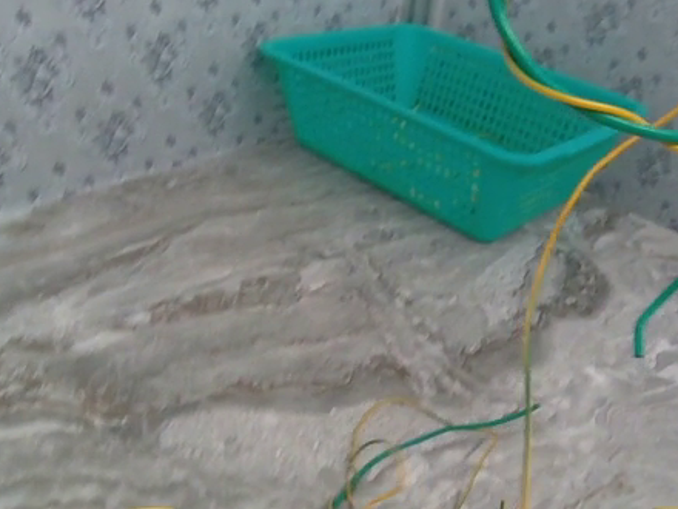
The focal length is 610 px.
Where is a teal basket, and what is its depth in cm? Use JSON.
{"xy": [500, 171], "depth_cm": 49.9}
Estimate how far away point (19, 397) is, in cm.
36.2
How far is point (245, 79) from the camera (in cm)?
66.5
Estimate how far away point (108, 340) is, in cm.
41.0
